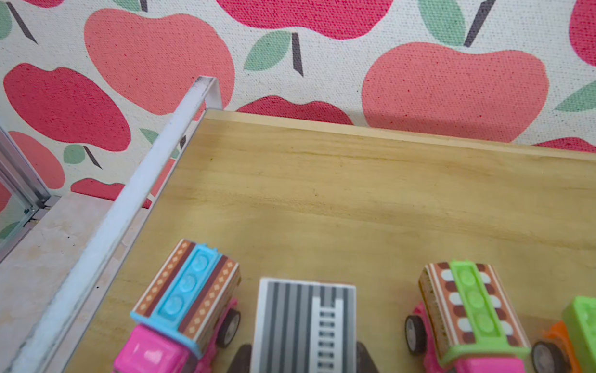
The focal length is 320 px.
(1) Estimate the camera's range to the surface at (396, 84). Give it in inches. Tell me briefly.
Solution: The surface at (396, 84) appears at a camera distance of 13.8 inches.
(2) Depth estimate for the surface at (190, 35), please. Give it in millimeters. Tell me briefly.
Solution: The surface at (190, 35) has a depth from the camera of 359 millimeters.
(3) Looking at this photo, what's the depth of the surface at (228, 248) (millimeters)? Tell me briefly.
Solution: The distance from the camera to the surface at (228, 248) is 157 millimeters.
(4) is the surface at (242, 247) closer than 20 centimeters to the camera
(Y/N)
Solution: Y
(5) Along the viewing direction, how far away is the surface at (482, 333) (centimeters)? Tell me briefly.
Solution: The surface at (482, 333) sits 10.1 centimeters from the camera.
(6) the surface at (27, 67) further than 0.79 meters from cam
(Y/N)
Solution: N
